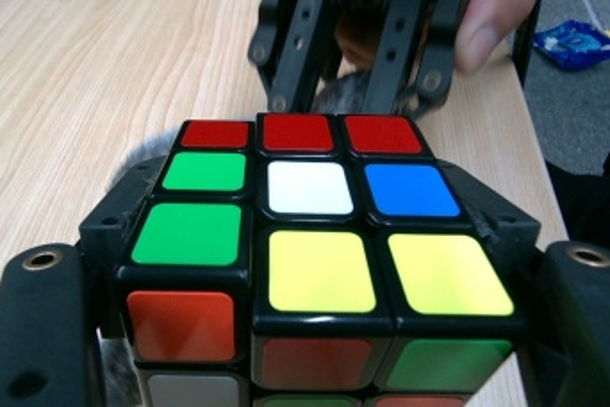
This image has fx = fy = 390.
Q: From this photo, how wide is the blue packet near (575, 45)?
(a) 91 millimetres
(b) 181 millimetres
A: (b)
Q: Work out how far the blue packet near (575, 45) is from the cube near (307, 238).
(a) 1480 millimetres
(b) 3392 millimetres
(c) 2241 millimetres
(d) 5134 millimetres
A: (a)
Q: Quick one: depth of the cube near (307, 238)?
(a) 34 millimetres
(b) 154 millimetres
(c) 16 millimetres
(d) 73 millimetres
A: (d)
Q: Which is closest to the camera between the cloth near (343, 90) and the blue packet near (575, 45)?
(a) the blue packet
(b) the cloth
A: (b)
